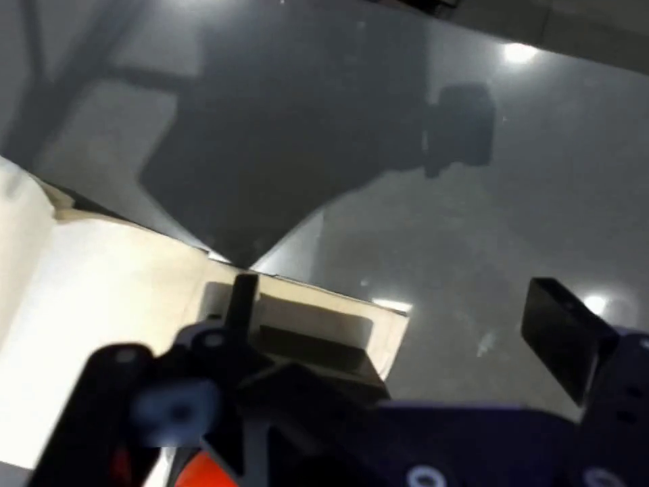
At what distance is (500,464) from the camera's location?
8.3 cm

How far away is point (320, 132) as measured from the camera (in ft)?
0.86

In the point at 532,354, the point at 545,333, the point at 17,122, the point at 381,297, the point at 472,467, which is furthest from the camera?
the point at 532,354

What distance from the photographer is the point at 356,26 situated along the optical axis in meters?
0.25

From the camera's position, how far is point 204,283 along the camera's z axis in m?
0.27

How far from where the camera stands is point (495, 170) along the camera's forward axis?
28.1cm

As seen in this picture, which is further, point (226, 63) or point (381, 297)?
point (381, 297)

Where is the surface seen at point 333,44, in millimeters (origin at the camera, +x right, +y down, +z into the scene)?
(4, -101, 252)

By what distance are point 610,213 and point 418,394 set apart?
6.16 inches

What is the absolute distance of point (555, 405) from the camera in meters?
0.33

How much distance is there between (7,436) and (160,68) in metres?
0.23

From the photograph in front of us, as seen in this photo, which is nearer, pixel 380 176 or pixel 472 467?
pixel 472 467

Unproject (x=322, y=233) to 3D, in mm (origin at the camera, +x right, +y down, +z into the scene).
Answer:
(-1, -6, 275)

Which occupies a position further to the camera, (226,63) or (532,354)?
(532,354)

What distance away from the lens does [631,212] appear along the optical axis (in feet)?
0.98

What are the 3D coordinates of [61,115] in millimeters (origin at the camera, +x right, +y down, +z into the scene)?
(-130, -63, 241)

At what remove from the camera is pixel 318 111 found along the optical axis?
259 millimetres

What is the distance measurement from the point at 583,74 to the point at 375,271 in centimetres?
15.5

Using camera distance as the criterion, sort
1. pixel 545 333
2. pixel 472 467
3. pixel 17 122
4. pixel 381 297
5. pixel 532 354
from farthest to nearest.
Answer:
pixel 532 354 > pixel 381 297 > pixel 17 122 > pixel 545 333 > pixel 472 467

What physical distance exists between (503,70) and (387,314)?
14.8cm

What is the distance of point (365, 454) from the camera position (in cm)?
7.3

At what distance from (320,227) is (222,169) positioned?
6.2 centimetres

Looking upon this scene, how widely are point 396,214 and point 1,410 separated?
248mm
